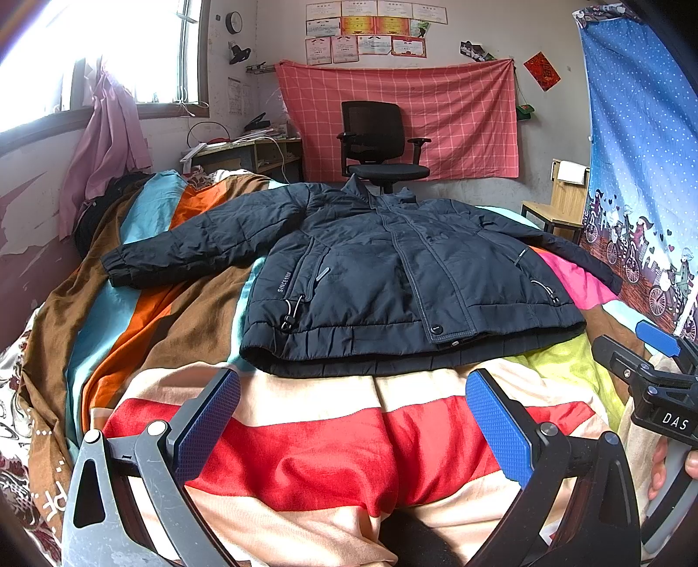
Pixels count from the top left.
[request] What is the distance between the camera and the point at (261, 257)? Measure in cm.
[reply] around 51.5 centimeters
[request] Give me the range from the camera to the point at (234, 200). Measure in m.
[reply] around 0.601 meters
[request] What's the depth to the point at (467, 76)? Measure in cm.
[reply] around 138.7 centimeters
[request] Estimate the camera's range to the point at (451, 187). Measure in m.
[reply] around 1.911 meters
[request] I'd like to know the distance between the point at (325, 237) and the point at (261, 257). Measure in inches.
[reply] around 5.4 inches
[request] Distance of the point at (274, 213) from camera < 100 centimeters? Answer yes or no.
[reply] yes
